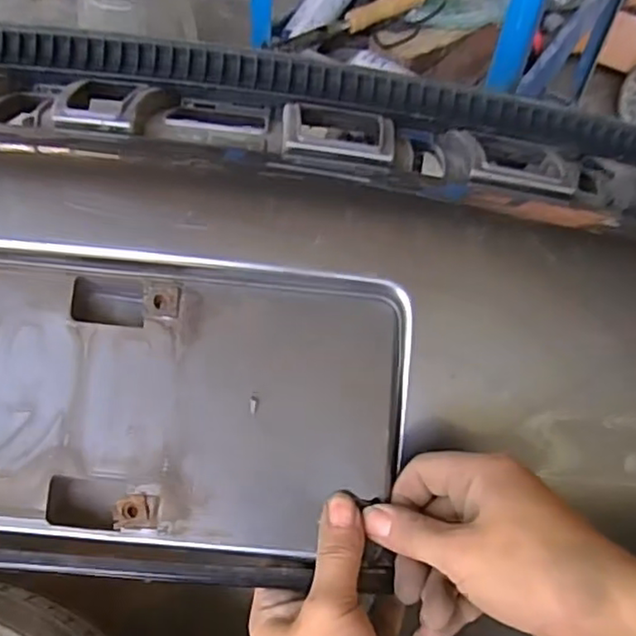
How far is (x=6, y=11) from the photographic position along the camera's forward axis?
183.7 cm

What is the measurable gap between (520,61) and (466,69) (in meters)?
0.22

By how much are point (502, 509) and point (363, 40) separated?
878 millimetres

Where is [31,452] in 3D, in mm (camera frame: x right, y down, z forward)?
(-155, 73, 333)

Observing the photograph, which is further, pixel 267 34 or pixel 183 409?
pixel 267 34

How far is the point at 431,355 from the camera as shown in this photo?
37.4 centimetres

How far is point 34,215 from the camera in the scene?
0.36m

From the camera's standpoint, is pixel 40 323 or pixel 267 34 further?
pixel 267 34

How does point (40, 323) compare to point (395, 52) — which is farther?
point (395, 52)

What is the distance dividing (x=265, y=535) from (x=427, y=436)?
4.35 inches

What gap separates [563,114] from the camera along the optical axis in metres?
0.54

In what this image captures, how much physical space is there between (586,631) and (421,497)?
105 mm

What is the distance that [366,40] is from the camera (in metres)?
1.01

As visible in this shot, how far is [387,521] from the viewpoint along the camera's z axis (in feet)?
1.08

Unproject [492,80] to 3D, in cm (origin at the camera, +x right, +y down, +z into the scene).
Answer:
(19.3, -25.8, 81.7)

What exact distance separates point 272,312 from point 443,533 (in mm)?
147

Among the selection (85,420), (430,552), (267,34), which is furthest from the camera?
(267,34)

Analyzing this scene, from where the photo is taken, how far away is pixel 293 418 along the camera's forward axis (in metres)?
0.35

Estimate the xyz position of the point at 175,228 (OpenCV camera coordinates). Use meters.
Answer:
(-0.081, -0.047, 0.373)

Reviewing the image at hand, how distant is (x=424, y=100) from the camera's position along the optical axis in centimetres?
51.5

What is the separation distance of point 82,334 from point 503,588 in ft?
0.82

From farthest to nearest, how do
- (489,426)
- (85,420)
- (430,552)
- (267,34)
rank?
(267,34) > (489,426) > (85,420) > (430,552)

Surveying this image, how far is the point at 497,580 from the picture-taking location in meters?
0.27
